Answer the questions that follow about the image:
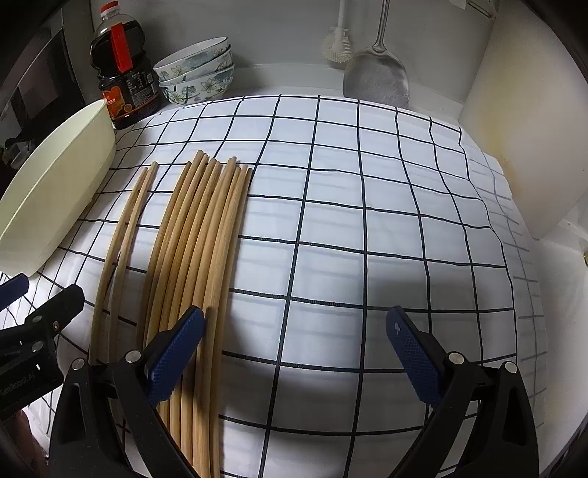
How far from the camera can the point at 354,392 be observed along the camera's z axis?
104mm

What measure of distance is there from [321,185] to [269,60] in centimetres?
28.3

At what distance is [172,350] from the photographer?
7.4 centimetres

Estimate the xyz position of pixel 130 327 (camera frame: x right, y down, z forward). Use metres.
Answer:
(-0.112, 0.052, 0.117)

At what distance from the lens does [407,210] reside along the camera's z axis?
6.55 inches

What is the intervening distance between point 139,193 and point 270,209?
0.132m

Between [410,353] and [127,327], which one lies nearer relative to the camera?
[410,353]

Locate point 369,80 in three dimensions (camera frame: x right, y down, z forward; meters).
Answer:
(0.092, -0.213, 0.214)

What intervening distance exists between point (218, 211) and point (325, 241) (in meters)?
0.081

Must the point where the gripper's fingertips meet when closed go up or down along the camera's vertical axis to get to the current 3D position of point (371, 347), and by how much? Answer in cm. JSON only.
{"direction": "down", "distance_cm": 2.0}

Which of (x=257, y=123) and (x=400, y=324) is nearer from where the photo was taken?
(x=400, y=324)

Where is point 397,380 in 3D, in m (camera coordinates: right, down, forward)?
(0.059, 0.075, 0.106)

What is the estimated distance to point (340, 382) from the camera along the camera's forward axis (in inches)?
4.23

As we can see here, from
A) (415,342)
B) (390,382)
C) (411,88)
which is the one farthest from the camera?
(411,88)

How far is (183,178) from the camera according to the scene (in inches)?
7.09

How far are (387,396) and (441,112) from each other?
17.44 inches

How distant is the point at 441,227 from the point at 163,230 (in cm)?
22.0

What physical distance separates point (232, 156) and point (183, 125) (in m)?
0.101

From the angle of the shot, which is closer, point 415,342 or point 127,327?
point 415,342

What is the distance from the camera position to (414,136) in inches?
8.31

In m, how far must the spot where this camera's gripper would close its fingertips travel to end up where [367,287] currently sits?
0.047

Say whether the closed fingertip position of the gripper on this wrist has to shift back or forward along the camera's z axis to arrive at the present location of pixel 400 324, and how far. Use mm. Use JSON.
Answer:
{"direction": "back", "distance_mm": 37}

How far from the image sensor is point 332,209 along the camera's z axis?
0.544 ft

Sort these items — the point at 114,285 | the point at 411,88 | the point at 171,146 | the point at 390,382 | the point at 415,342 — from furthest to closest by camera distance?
the point at 411,88 → the point at 171,146 → the point at 114,285 → the point at 390,382 → the point at 415,342

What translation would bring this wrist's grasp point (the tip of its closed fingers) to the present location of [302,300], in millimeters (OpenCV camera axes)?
(3, -7, 2)

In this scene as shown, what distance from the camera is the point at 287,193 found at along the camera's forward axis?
0.569ft

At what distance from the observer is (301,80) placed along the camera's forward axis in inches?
11.66
